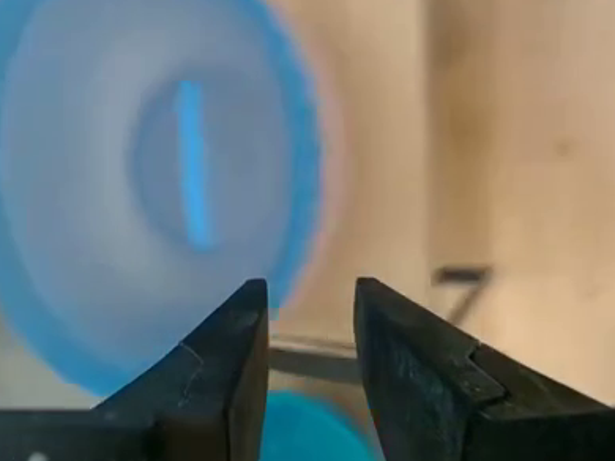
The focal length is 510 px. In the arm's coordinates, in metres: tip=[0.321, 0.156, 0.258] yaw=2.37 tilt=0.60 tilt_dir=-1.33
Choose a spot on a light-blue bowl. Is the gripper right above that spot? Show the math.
Light-blue bowl: pixel (141, 166)
Going straight down, the gripper lands at: (440, 252)
Error right in the image ≈ -0.145 m
Error up in the image ≈ 0.039 m
Image right, in the arm's axes = (cos(yaw), sin(yaw)) = (cos(2.37), sin(2.37)) = (-0.717, 0.697)
Image up, in the arm's axes = (-sin(yaw), cos(yaw)) = (-0.697, -0.717)
Move = error right * image right + error up * image up = -0.145 * (-0.717, 0.697) + 0.039 * (-0.697, -0.717) = (0.077, -0.129) m
Target = tip + move = (0.321, 0.156) + (0.077, -0.129) = (0.398, 0.027) m
Distance to move = sqrt(0.077^2 + (-0.129)^2) = 0.150 m
Lined up (within 0.02 m)? 0.150 >= 0.02, so no
